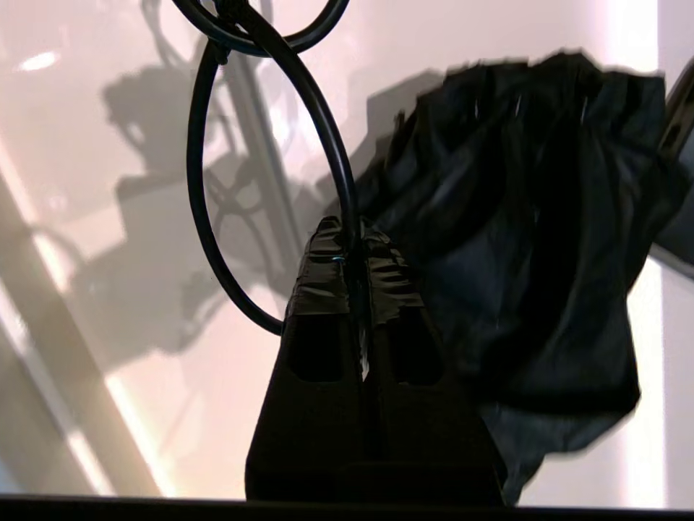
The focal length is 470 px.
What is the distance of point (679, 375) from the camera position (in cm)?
31.2

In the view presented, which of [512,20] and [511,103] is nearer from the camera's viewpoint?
[511,103]

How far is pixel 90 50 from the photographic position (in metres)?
0.287

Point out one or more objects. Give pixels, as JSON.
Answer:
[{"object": "black cloth pouch", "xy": [528, 218]}]

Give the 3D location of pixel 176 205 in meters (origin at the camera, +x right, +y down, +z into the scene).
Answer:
(-0.123, -0.040, 0.328)

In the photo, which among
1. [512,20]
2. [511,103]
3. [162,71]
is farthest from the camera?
[162,71]

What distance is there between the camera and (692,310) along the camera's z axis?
0.975ft

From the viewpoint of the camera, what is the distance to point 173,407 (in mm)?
379

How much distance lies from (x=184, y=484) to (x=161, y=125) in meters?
0.309

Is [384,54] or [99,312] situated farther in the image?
[99,312]

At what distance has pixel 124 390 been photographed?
1.194 feet

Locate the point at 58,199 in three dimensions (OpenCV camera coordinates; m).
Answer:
(-0.202, -0.043, 0.309)

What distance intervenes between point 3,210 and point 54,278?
0.194ft

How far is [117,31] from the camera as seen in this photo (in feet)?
0.936

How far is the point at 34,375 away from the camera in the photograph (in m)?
0.279

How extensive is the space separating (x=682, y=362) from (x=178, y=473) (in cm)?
39.1

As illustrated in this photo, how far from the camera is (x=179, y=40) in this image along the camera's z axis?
0.292 metres

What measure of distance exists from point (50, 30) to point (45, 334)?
0.198 m
